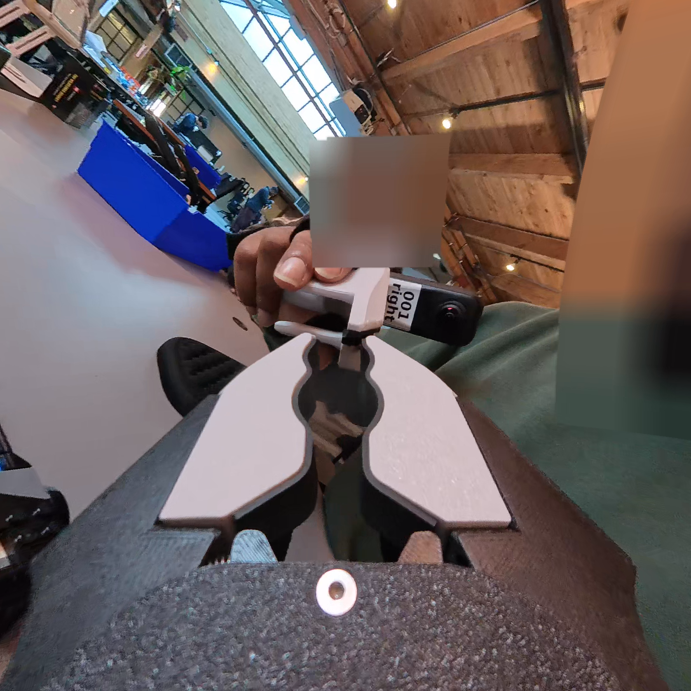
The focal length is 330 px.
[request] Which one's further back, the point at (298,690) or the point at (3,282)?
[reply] the point at (3,282)
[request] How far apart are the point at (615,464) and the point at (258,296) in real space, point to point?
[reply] 26.0cm
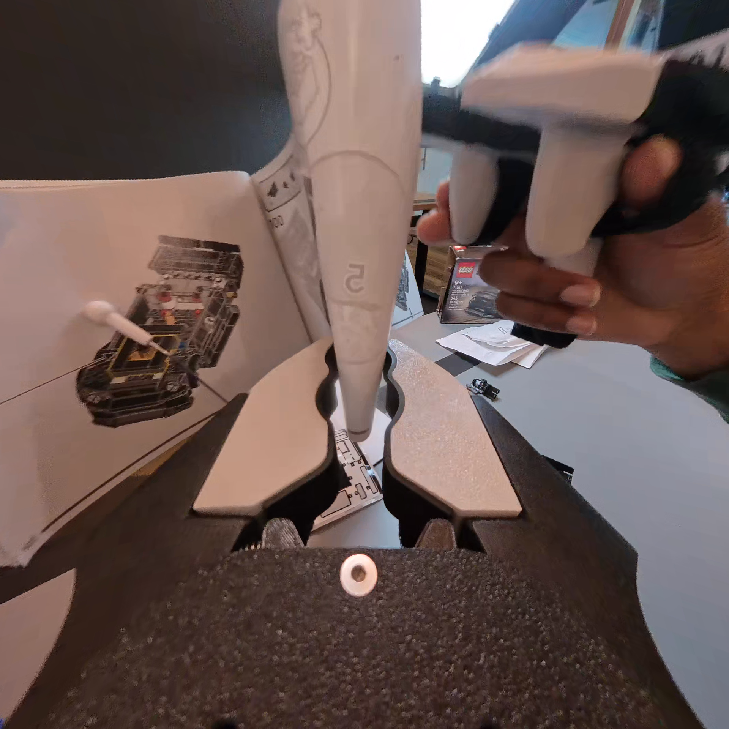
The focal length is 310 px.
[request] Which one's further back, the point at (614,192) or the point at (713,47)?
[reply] the point at (713,47)
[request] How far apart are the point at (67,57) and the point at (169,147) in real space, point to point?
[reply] 4.3cm
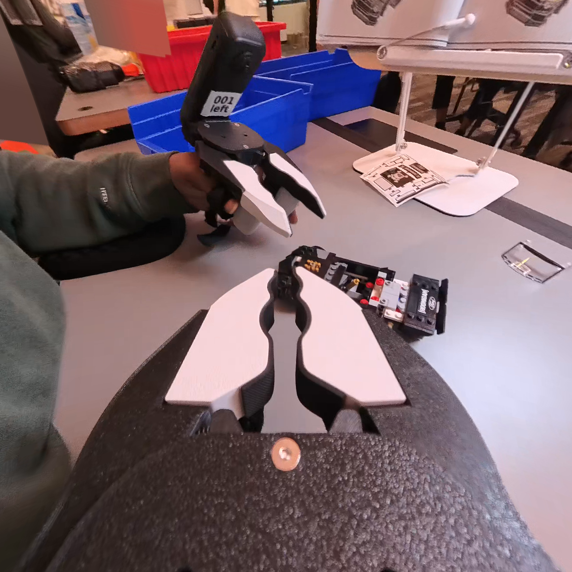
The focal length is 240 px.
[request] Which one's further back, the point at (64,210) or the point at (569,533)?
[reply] the point at (64,210)
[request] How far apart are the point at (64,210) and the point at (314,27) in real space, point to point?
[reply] 351.5cm
